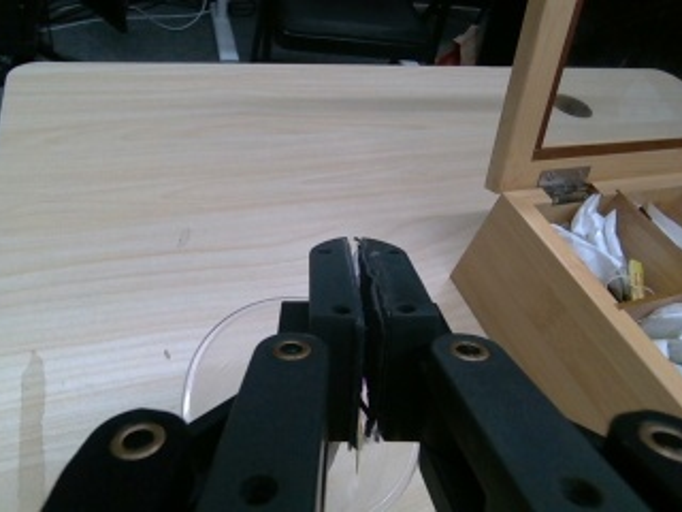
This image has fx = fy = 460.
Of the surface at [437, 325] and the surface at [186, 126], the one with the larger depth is the surface at [186, 126].
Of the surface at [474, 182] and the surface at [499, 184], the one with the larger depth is the surface at [474, 182].
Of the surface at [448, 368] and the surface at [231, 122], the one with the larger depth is the surface at [231, 122].
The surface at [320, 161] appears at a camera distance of 368 mm.
